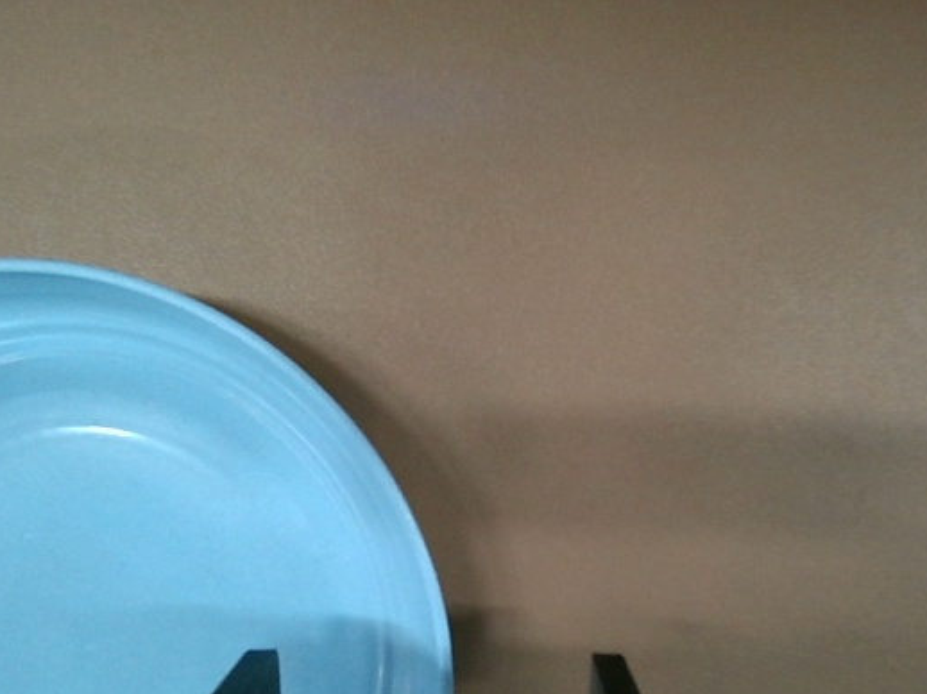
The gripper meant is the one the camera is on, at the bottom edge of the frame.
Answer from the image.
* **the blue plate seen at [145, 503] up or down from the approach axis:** Up
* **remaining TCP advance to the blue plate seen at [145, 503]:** 0.018 m
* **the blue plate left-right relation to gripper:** Left
